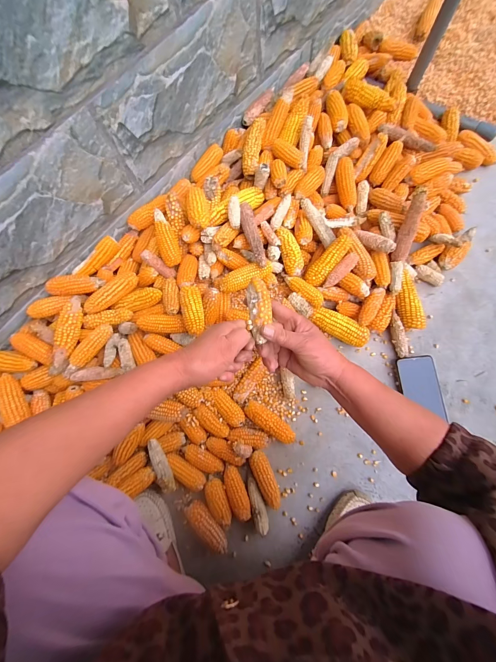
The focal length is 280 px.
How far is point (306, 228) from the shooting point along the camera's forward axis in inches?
24.14

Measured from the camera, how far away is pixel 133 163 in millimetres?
537

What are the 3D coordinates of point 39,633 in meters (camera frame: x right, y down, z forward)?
(-0.174, 0.250, 0.242)

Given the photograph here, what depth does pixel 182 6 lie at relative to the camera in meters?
0.422

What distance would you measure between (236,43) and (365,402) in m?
0.711

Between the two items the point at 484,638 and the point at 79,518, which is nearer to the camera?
the point at 484,638

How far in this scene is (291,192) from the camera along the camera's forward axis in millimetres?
646

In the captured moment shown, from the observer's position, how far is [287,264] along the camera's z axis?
0.603 m

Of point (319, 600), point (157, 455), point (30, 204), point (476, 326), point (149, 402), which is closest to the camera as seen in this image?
point (319, 600)

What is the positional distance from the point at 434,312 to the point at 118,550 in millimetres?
688

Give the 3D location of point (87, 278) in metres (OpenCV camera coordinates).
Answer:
(-0.330, -0.111, 0.565)

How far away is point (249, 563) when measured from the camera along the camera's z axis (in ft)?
1.826

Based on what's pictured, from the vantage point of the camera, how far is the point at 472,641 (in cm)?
16.4

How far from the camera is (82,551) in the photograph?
0.894ft

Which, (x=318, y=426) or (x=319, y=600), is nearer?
(x=319, y=600)

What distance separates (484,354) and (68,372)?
0.854 meters

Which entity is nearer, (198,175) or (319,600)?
(319,600)

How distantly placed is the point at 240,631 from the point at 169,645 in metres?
0.067

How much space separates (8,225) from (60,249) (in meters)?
0.098

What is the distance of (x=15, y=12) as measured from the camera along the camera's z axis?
30.3cm

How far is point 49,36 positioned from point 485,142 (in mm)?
905

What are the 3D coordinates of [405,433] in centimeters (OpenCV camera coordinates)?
(18.3, 11.7, 33.6)

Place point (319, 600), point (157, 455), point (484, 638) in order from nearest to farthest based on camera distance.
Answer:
1. point (484, 638)
2. point (319, 600)
3. point (157, 455)
